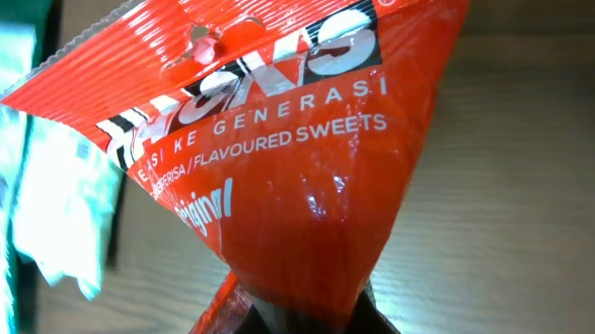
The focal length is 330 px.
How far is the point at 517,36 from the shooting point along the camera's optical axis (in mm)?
176

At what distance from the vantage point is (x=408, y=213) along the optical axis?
197mm

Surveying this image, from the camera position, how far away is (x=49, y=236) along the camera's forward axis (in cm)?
23.6

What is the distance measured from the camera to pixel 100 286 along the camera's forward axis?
25.7 cm

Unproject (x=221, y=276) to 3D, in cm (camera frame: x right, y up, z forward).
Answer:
(-5.3, -7.6, 23.1)

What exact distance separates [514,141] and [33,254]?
0.331m

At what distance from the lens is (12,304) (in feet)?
0.837

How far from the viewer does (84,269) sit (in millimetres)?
237

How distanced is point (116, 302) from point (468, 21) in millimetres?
310

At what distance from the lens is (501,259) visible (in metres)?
0.185

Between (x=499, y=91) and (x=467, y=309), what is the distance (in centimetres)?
12.7

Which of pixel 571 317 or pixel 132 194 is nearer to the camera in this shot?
pixel 571 317

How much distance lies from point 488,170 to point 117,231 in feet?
0.845

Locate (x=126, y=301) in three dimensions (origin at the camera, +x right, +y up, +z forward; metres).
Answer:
(-0.130, -0.102, 0.252)

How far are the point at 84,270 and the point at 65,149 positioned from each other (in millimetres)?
87

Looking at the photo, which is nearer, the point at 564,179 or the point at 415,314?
the point at 564,179

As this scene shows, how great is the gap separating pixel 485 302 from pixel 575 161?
3.66 inches

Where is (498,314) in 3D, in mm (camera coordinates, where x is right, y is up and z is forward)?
(116, -85, 188)

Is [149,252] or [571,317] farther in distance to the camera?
[149,252]

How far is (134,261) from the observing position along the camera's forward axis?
0.248m

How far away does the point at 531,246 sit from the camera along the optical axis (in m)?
0.181
